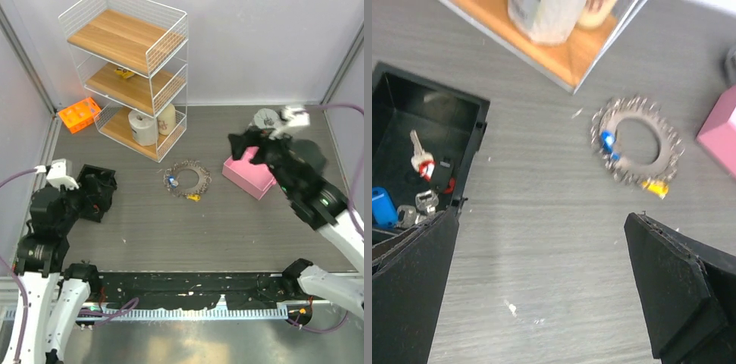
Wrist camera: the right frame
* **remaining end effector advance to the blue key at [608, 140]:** 0.258 m
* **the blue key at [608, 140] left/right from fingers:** Right: 0.094 m
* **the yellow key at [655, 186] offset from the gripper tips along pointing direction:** 0.211 m
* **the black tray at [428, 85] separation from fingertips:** 0.238 m
